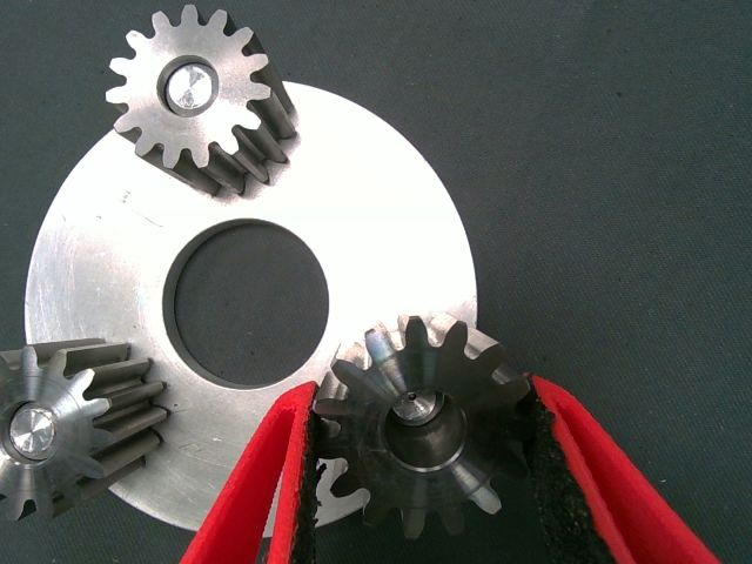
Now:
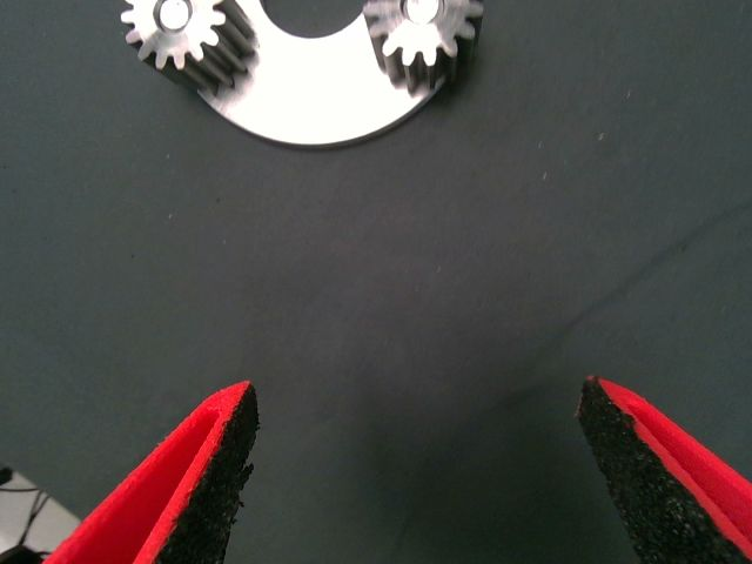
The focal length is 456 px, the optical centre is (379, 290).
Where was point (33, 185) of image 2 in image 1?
out of view
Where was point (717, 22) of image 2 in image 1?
out of view
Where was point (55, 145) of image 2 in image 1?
out of view
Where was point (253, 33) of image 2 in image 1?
[168, 388]
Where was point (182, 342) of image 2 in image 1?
out of view
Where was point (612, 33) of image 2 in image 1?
[659, 336]
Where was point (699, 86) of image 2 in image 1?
out of view
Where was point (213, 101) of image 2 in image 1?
[119, 488]
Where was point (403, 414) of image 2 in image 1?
out of view
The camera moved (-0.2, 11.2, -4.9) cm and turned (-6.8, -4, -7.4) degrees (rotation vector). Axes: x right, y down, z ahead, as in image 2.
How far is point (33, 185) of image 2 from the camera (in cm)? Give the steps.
Match in image 1: out of view, so can't triangulate
Depth by eye ≈ 20.8 cm
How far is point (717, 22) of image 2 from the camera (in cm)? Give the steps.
Match in image 1: out of view, so can't triangulate
Depth by eye ≈ 17.4 cm
